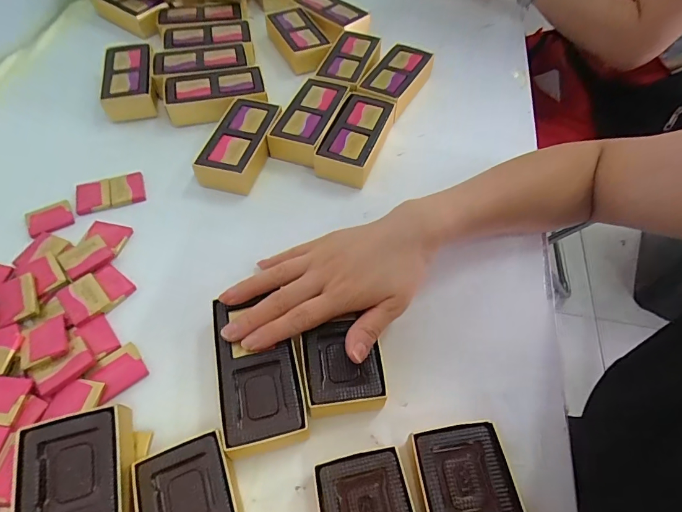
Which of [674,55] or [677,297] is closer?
[674,55]

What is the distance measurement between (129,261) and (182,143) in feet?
0.675

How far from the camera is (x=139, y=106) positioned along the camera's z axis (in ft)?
1.527

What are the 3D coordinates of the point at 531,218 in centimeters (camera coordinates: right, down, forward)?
(16.9, -3.3, 35.8)

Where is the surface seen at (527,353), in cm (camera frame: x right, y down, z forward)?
(15.3, 8.0, 33.2)

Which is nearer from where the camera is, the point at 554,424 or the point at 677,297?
the point at 554,424

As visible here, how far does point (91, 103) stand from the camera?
1.584 feet

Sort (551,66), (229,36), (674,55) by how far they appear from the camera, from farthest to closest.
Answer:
(551,66)
(674,55)
(229,36)

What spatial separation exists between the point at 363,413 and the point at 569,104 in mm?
764

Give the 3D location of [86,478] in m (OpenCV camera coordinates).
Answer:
(-0.153, 0.133, 0.243)

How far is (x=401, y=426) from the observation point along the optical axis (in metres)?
0.301

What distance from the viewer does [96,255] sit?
36.5 centimetres

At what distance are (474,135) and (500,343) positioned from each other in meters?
0.293

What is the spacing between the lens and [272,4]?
620 mm

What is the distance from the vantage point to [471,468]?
0.855ft

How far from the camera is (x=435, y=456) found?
0.264 metres

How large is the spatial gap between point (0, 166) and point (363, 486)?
0.511 meters

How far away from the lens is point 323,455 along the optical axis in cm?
28.7

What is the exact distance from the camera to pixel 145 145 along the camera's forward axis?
50.5 centimetres

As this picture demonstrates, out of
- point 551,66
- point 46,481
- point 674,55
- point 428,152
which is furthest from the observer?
point 551,66

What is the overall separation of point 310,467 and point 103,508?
0.126 metres

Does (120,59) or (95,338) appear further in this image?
(120,59)

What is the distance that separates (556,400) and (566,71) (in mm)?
703
